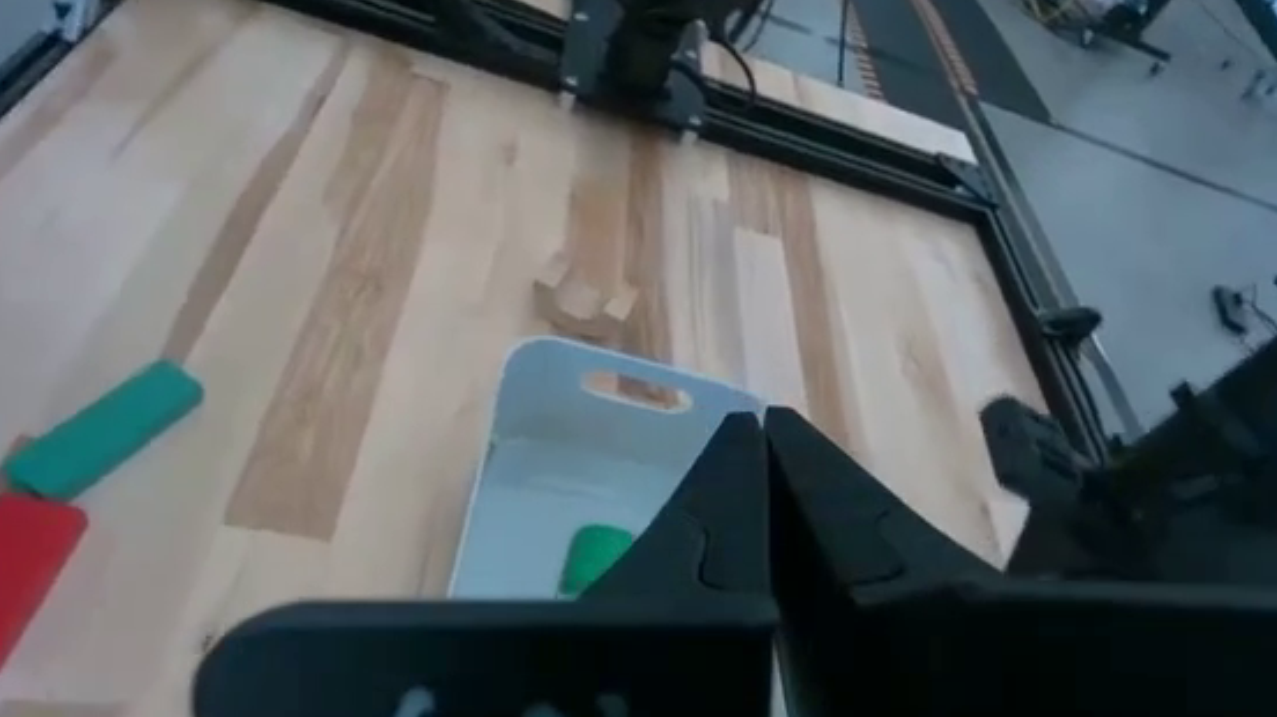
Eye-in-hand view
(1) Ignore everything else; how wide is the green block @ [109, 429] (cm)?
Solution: approx. 2.9 cm
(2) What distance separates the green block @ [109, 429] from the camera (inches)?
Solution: approx. 12.7 in
